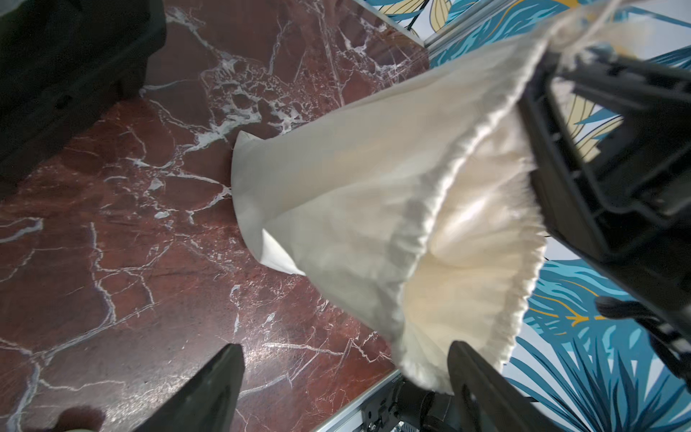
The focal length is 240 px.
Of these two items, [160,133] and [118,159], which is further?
[160,133]

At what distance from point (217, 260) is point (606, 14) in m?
0.35

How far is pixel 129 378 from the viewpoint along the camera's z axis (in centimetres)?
24.1

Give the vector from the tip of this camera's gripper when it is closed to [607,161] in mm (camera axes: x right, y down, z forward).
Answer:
(112, -72, 8)

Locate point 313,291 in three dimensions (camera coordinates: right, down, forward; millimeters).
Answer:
(-50, 114, 382)

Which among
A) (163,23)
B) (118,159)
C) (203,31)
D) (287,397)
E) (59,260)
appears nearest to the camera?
(163,23)

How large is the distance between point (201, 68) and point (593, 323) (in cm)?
80.9

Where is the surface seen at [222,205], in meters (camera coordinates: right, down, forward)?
(-0.156, -0.012, 0.309)

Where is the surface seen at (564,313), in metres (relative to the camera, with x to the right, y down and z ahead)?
(0.478, 0.201, 0.526)

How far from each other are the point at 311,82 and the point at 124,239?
333 millimetres

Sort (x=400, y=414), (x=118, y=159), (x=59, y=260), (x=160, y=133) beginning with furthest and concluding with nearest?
1. (x=400, y=414)
2. (x=160, y=133)
3. (x=118, y=159)
4. (x=59, y=260)

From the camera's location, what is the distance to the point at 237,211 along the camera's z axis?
0.988 ft

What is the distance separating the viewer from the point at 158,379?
0.838 ft

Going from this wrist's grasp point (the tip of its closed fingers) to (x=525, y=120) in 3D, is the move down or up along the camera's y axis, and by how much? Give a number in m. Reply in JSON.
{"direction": "up", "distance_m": 0.086}

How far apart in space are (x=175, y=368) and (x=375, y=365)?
1.066 feet

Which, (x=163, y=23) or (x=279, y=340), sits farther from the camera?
(x=279, y=340)

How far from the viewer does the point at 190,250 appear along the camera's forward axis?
283 millimetres

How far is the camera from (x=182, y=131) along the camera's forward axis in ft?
0.94

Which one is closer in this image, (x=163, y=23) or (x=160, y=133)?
(x=163, y=23)

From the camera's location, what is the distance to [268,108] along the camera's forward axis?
359 millimetres

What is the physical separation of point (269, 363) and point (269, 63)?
0.40 m

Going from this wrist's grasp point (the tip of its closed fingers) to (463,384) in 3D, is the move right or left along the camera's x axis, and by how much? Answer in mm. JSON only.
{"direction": "right", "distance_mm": 41}

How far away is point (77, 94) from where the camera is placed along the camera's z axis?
16.0 cm

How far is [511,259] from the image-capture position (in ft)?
0.42

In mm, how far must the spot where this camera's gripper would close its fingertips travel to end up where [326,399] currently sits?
364

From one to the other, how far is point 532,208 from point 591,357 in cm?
62.9

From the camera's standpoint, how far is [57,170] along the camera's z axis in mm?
222
